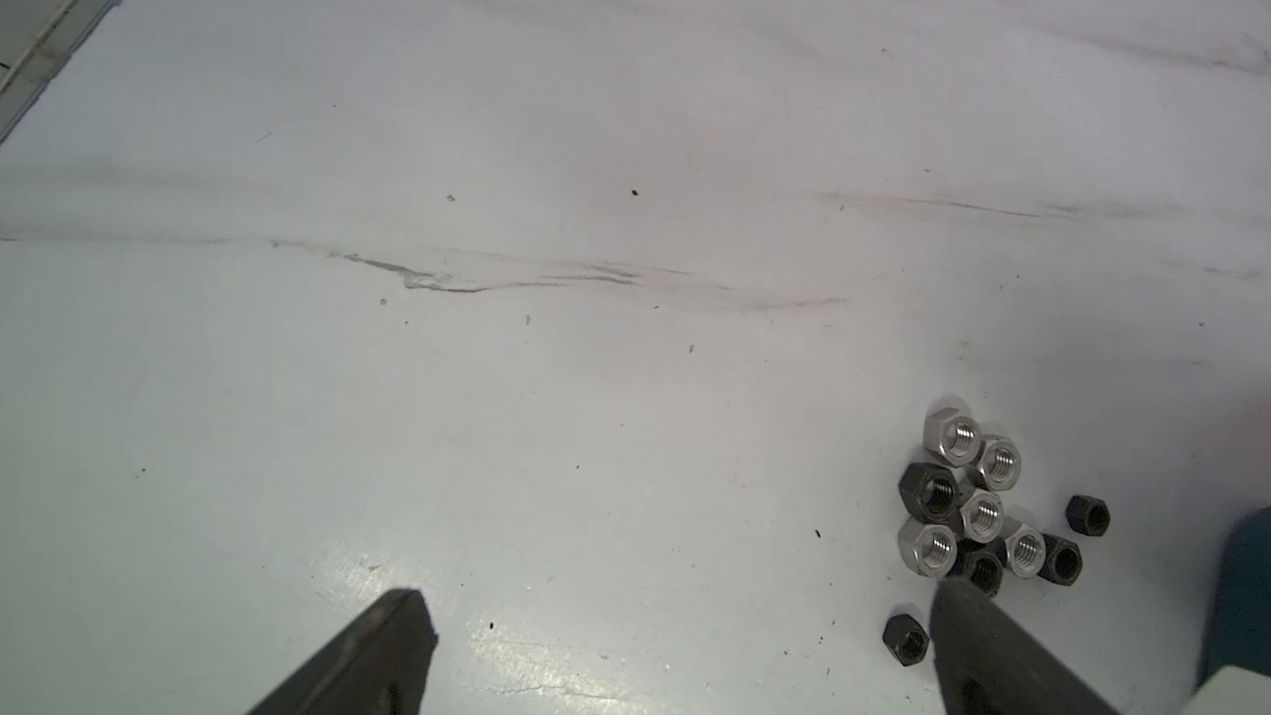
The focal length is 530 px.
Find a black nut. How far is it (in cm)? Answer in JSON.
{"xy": [904, 637], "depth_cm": 25.2}
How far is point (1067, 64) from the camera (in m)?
0.294
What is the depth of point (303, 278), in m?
0.203
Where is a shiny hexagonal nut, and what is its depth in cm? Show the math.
Position in the image: (951, 432)
Opposite edges: (925, 422), (978, 452)
Apparent size = √((978 − 925)² + (452 − 422)²) = 61 px
True size ≈ 2.8 cm
Depth = focal length × true size ÷ apparent size = 530 × 2.8 ÷ 61 = 24.3 cm
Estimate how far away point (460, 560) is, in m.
0.213
